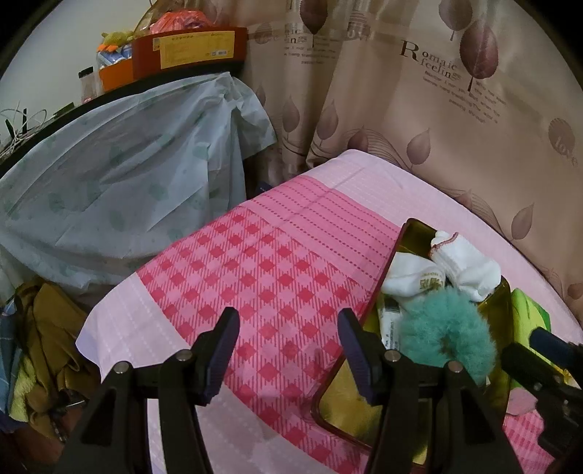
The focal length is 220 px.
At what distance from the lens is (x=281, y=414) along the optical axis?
0.133m

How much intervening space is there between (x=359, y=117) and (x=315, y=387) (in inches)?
20.16

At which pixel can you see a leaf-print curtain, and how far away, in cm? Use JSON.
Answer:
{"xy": [437, 109], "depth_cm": 29.8}

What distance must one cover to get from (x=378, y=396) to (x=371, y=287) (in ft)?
0.541

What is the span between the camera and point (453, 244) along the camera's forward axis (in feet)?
0.597

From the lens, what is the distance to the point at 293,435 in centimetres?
12.1

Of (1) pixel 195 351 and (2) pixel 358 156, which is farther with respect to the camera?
(2) pixel 358 156

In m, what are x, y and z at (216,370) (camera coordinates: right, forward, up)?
(-0.028, 0.075, -0.047)

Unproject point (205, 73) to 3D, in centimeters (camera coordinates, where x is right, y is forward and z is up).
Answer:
(-23.2, 44.8, 49.6)

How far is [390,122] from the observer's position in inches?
15.37

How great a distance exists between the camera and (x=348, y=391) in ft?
0.477

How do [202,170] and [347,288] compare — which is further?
[202,170]

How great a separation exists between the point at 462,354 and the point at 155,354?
236 millimetres

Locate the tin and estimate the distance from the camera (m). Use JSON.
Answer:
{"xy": [338, 393], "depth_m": 0.144}

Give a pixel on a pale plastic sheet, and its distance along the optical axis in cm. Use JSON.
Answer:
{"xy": [109, 182], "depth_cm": 41.6}

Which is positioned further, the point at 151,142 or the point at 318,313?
the point at 151,142

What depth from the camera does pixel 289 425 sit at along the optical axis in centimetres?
12.7

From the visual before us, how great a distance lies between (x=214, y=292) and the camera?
199 millimetres

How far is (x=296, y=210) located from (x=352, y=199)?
94 millimetres

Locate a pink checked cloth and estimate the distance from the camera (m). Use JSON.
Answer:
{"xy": [254, 276], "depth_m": 0.216}

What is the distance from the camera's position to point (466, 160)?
12.20 inches
